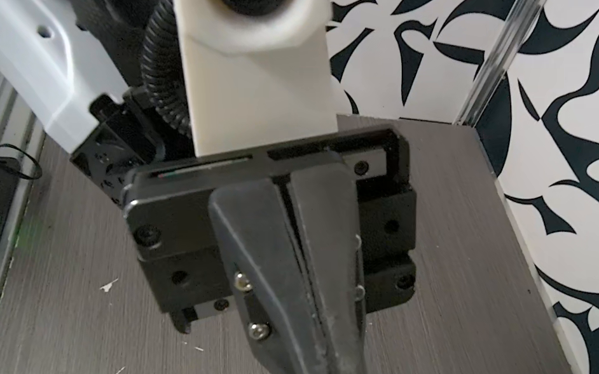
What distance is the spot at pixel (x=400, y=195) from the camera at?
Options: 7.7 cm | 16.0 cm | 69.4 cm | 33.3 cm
16.0 cm
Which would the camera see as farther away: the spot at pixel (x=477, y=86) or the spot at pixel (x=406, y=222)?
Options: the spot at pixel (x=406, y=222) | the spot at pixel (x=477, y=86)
the spot at pixel (x=477, y=86)
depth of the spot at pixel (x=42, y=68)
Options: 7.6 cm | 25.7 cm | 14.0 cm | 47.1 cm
25.7 cm
